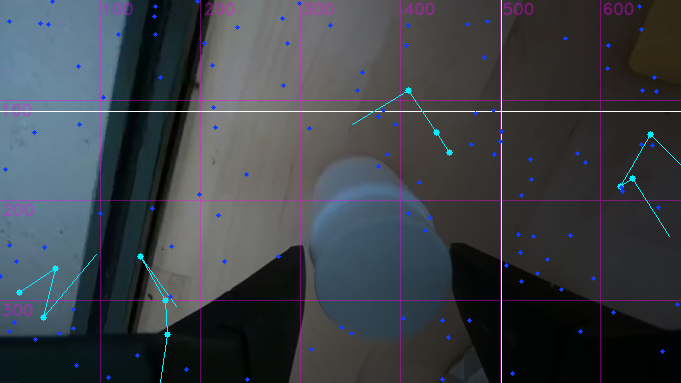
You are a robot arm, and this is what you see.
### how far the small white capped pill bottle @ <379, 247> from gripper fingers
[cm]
2.7 cm

